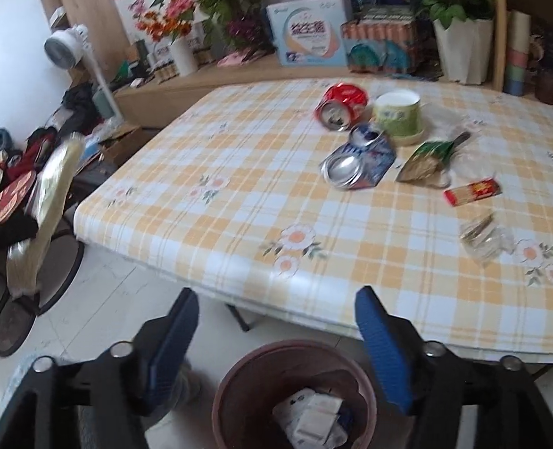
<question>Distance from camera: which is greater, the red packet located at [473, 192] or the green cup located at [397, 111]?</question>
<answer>The green cup sits farther back.</answer>
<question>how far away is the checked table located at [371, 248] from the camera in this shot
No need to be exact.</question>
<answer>It's roughly 29cm from the lens.</answer>
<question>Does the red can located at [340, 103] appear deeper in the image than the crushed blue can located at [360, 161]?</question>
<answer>Yes</answer>
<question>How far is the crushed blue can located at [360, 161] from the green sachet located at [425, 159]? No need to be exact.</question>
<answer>About 8cm, straight-line.</answer>
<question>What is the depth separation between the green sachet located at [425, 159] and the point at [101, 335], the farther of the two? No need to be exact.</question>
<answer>Close to 52cm.</answer>
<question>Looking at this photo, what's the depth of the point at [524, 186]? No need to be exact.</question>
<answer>Around 28cm.</answer>
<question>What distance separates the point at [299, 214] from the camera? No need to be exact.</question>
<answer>The camera is 34cm from the point at [299, 214].</answer>
